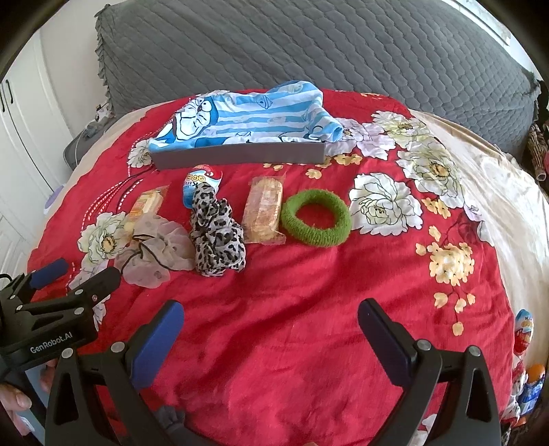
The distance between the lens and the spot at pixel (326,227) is 220 millimeters.
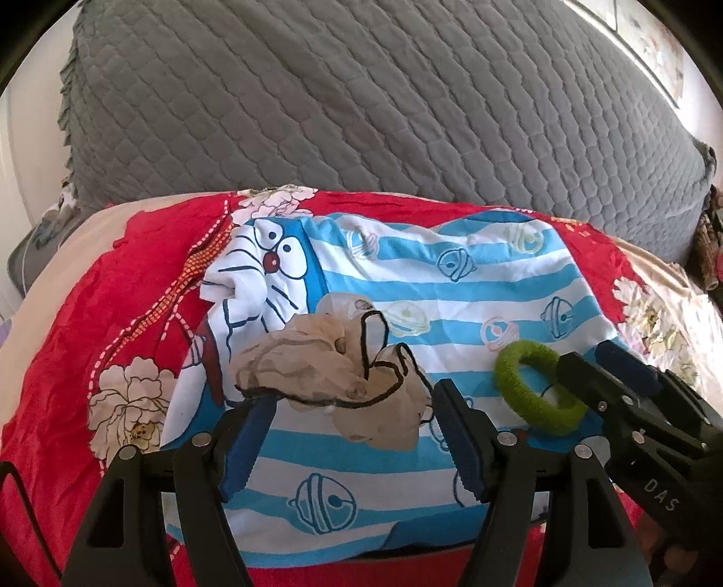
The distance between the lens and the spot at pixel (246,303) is 164 millimeters.
